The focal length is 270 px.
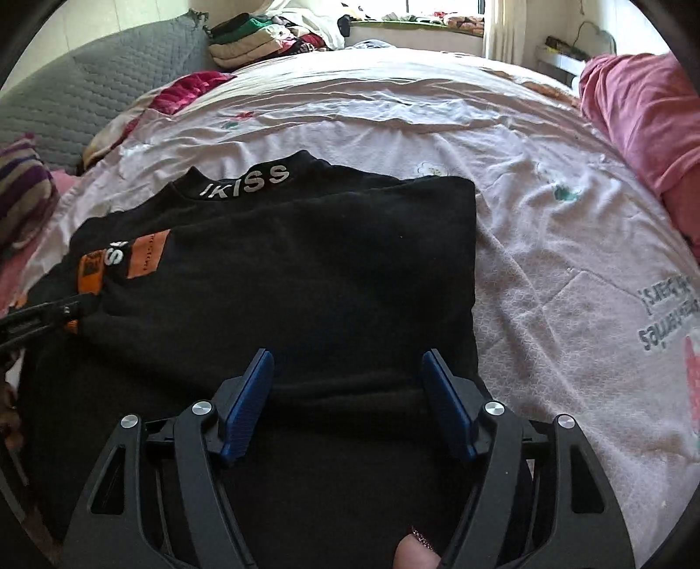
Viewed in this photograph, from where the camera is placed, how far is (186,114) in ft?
1.580

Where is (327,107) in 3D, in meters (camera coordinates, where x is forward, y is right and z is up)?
(0.348, -0.030, 0.277)

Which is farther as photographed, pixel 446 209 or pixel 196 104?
pixel 196 104

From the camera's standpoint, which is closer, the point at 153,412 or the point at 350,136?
the point at 153,412

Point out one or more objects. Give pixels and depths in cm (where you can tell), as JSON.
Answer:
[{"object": "black sweater", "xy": [306, 272], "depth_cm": 15.0}, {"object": "window", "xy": [444, 6]}]

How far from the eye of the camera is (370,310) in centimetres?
12.9

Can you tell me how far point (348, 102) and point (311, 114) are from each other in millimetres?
71

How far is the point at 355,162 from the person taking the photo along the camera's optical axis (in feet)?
0.791

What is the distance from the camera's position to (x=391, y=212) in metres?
0.162

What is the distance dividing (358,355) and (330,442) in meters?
0.041

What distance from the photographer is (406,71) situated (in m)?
0.535

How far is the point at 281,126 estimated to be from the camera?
31.3 cm

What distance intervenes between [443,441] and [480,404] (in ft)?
0.092

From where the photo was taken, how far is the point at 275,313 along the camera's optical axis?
137 millimetres

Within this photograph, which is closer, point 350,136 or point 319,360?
point 319,360

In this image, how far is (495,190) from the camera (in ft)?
0.619

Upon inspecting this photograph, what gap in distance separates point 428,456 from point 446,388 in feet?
0.103

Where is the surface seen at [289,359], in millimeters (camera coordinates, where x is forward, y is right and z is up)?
(120, -27, -33)
